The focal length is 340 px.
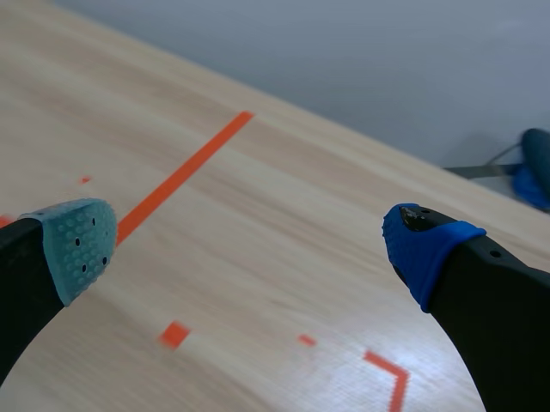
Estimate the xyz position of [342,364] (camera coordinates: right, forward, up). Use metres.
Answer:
(0.057, 0.308, -0.148)

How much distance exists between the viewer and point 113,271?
32.7 centimetres

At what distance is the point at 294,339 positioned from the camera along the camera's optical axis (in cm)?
31.5

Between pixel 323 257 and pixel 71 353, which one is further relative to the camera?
pixel 323 257

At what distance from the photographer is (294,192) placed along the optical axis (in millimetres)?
429

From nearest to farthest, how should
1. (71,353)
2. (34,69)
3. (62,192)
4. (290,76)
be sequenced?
(71,353), (62,192), (34,69), (290,76)

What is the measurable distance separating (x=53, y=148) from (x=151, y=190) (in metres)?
0.14

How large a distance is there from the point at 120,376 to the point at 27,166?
0.893 feet

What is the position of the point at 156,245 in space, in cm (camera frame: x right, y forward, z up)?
(-13.0, 35.2, -4.4)

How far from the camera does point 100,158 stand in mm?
413

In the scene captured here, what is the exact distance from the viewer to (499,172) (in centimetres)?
143.0

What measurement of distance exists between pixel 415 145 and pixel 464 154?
23.3 cm

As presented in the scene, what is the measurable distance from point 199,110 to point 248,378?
14.69 inches

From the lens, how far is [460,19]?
35.99 inches

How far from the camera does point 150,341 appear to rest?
0.964 ft

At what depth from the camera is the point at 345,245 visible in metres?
0.39

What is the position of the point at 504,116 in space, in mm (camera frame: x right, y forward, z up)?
(817, 1208, 322)

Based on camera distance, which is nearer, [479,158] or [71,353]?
[71,353]

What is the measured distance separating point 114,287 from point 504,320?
32.7cm

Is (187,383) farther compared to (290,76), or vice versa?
(290,76)

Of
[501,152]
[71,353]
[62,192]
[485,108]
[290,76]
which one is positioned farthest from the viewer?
[501,152]

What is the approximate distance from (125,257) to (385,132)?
1.12m

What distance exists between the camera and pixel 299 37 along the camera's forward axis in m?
0.95
